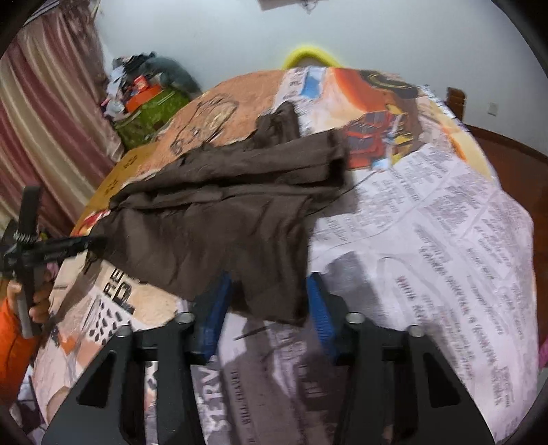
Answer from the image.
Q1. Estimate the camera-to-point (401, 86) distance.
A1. 32.7 cm

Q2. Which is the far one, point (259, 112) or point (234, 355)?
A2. Point (259, 112)

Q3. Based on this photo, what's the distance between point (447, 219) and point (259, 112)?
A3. 41.8 cm

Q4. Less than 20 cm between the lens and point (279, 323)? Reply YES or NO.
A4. YES

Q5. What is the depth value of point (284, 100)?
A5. 41.1 cm

